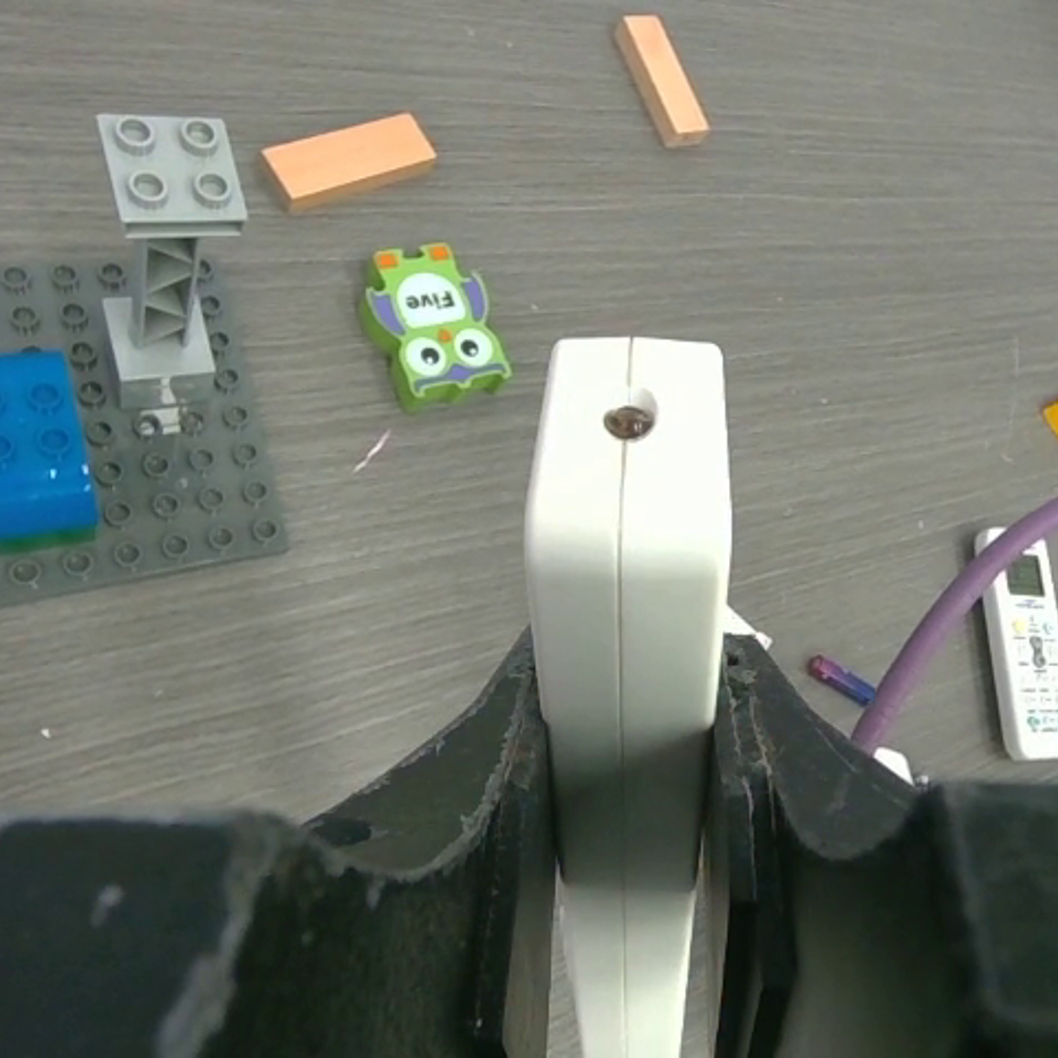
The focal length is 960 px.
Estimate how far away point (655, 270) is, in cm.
51.1
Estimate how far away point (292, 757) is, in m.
0.362
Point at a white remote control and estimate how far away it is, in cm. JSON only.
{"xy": [1023, 605], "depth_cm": 54.5}
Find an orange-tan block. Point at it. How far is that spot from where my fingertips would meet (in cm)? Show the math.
Where the fingertips would meet: at (643, 649), depth: about 14.9 cm
Orange-tan block: at (329, 166), depth: about 42.2 cm
Forward = object depth - fingertip depth = 42.2 - 14.9 = 27.3 cm
Right of the fingertips: about -14.6 cm
Down from the fingertips: about -18.1 cm
Total distance = sqrt(forward^2 + right^2 + down^2) = sqrt(27.3^2 + (-14.6)^2 + (-18.1)^2) = 35.9 cm
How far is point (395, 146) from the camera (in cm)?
44.0
